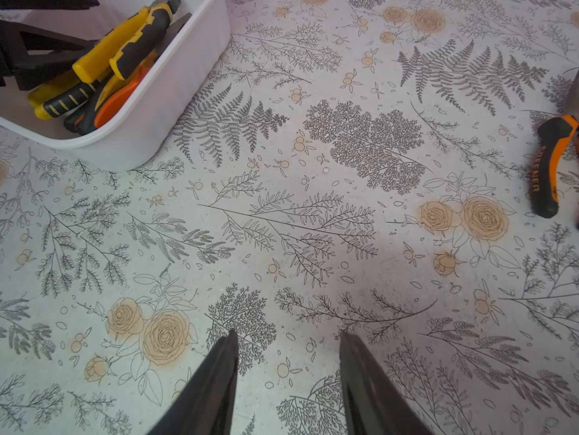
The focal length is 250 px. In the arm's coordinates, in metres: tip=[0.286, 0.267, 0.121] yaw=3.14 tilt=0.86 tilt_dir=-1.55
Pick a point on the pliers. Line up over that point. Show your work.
Pliers: at (557, 130)
Where the gripper would land: (289, 338)
Gap right in the image ≈ 0.240 m
Gap up in the image ≈ 0.161 m
Image right, in the arm's axes = (cos(yaw), sin(yaw)) = (cos(3.14), sin(3.14)) = (-1.000, 0.002)
Image up, in the arm's axes = (-sin(yaw), cos(yaw)) = (-0.002, -1.000)
Move = gap right * image right + gap up * image up = 0.240 * (-1.000, 0.002) + 0.161 * (-0.002, -1.000) = (-0.240, -0.161) m
New position = tip + move = (0.286, 0.267) + (-0.240, -0.161) = (0.046, 0.106) m
Length of the move = sqrt((-0.240)^2 + (-0.161)^2) = 0.289 m
Lined up to begin with (within 0.02 m)? 0.289 >= 0.02, so no
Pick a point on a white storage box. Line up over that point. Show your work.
White storage box: at (123, 144)
Where the gripper would land: (289, 338)
Gap right in the image ≈ -0.141 m
Gap up in the image ≈ 0.140 m
Image right, in the arm's axes = (cos(yaw), sin(yaw)) = (cos(3.14), sin(3.14)) = (-1.000, 0.002)
Image up, in the arm's axes = (-sin(yaw), cos(yaw)) = (-0.002, -1.000)
Move = gap right * image right + gap up * image up = -0.141 * (-1.000, 0.002) + 0.140 * (-0.002, -1.000) = (0.141, -0.140) m
New position = tip + move = (0.286, 0.267) + (0.141, -0.140) = (0.427, 0.127) m
Length of the move = sqrt(0.141^2 + (-0.140)^2) = 0.199 m
Lined up to begin with (within 0.02 m)? 0.199 >= 0.02, so no
